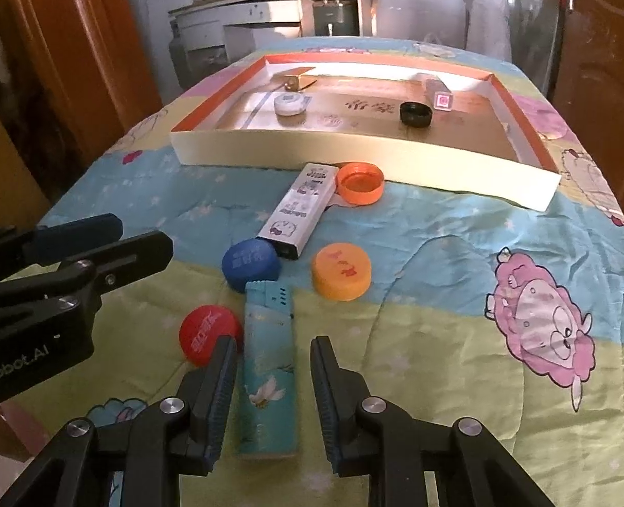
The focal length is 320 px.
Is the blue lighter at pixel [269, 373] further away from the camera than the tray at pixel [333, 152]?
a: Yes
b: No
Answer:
b
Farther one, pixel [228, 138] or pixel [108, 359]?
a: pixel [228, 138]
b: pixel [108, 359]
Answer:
a
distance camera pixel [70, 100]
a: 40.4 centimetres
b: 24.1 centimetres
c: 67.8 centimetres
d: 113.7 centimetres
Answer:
b
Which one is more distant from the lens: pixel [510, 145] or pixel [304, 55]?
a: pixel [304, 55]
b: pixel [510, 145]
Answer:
a
